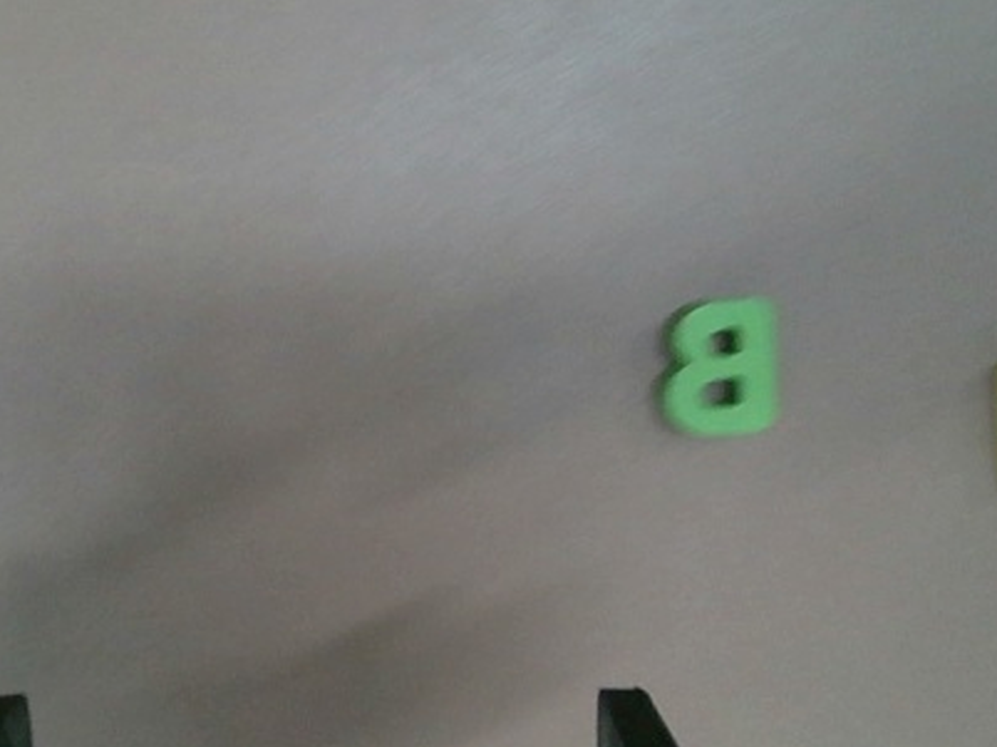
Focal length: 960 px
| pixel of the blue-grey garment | Not in this picture |
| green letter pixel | (720, 371) |
